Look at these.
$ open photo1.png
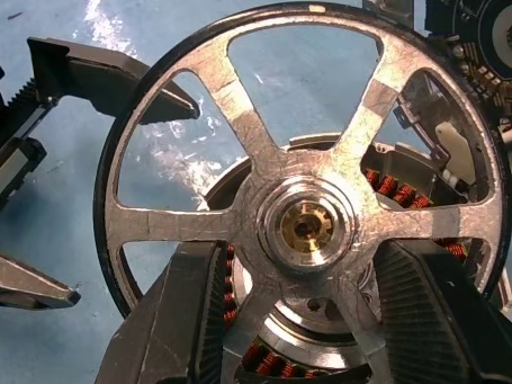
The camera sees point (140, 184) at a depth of 8 in.
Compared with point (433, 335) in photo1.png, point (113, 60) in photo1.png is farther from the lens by 4 in.
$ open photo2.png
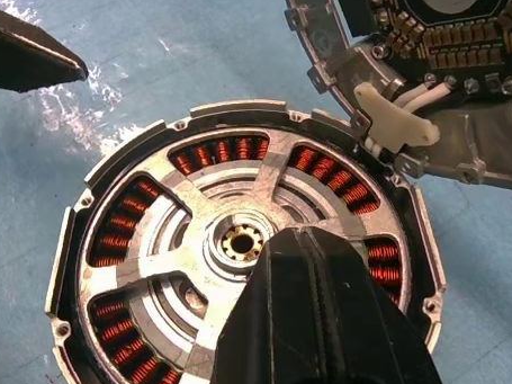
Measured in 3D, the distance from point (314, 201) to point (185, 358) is 2 in.
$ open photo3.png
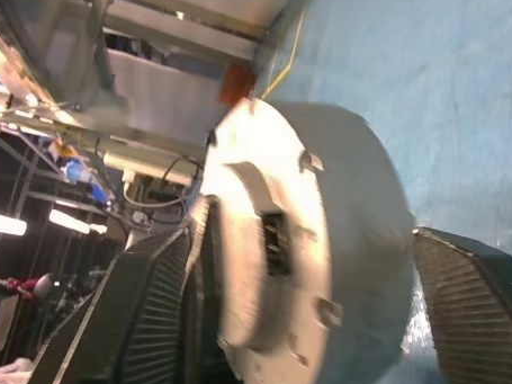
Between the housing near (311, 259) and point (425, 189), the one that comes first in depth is the housing near (311, 259).
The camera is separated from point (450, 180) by 9 in.
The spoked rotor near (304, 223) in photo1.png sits 3 in from the camera.
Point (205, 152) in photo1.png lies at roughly 8 in from the camera.
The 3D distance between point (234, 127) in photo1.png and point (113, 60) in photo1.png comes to 4 in.
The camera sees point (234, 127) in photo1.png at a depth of 3 in.
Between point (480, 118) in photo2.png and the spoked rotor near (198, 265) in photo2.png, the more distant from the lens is the spoked rotor near (198, 265) in photo2.png.
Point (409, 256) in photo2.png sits 4 in from the camera.
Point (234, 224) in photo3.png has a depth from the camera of 4 in.
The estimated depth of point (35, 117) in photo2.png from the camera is 7 in.
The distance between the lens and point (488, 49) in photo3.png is 9 in.
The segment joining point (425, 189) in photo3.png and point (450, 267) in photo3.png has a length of 7 in.
